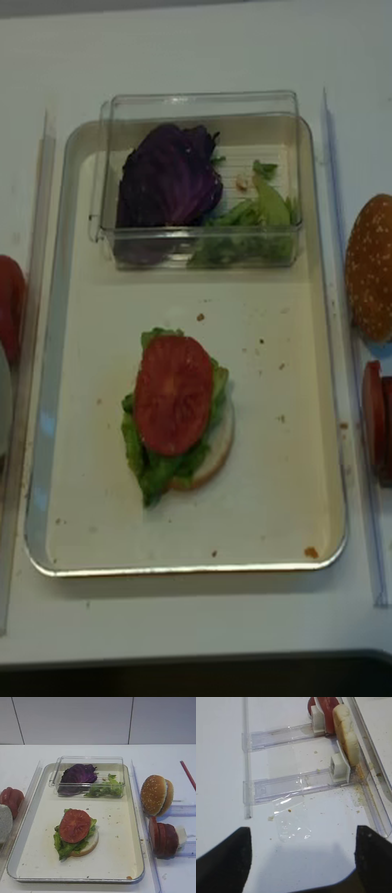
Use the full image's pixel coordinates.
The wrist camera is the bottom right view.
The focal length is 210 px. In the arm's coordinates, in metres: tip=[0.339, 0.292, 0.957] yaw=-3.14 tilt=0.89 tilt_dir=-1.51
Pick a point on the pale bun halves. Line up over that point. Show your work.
Pale bun halves: pixel (347, 734)
Spot straight below the gripper: (311, 877)
Gap right in the picture ≈ 0.048 m
Gap up in the picture ≈ 0.147 m
Picture right, in the arm's axes = (cos(yaw), sin(yaw)) = (cos(-3.14), sin(-3.14)) = (-1.000, -0.002)
Picture up, in the arm's axes = (-sin(yaw), cos(yaw)) = (0.002, -1.000)
Move = gap right × picture right + gap up × picture up = 0.048 × (-1.000, -0.002) + 0.147 × (0.002, -1.000) = (-0.048, -0.147) m
Target = tip + move = (0.339, 0.292) + (-0.048, -0.147) = (0.291, 0.145) m
Length of the move = √((-0.048)² + (-0.147)²) = 0.155 m
Lined up already (within 0.02 m)? 0.155 ≥ 0.02, so no
